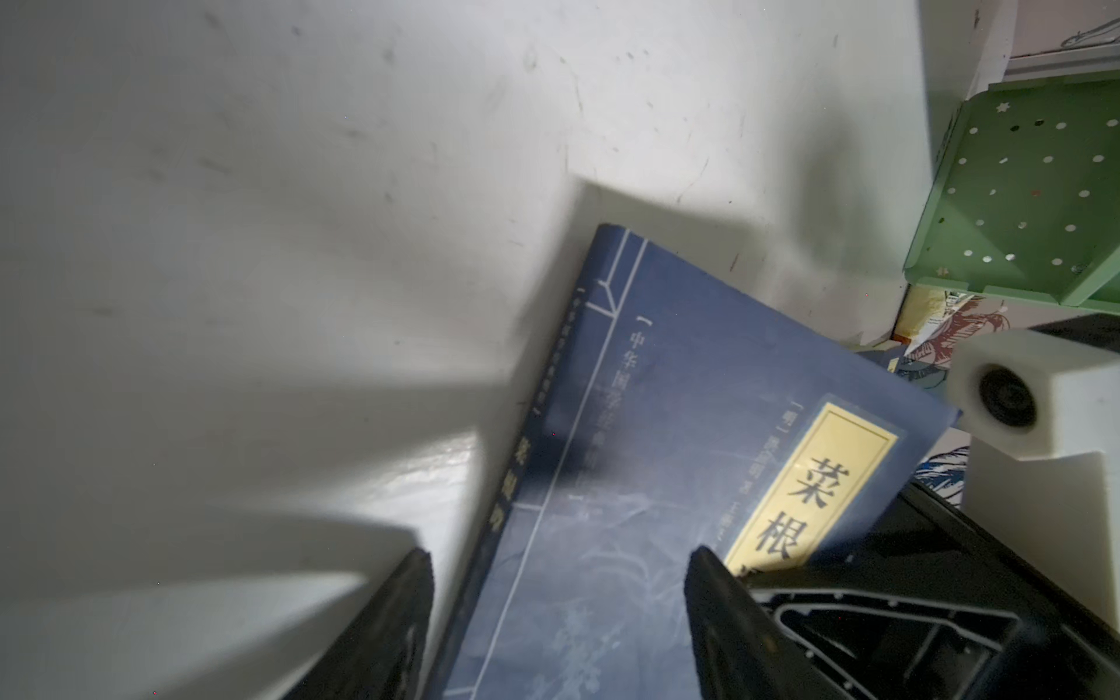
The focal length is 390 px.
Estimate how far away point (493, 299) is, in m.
0.088
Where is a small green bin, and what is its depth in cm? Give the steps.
Pixel: (1017, 234)
Edges: (1012, 82), (1012, 297)
Span in pixels = 297 - 82 = 215 px
True span ≈ 20.8 cm
Depth = focal length × true span / span in pixels = 390 × 20.8 / 215 = 37.7 cm
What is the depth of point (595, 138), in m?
0.093
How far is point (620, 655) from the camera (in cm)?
12.9
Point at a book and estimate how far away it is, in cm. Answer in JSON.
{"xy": [709, 429], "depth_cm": 11.4}
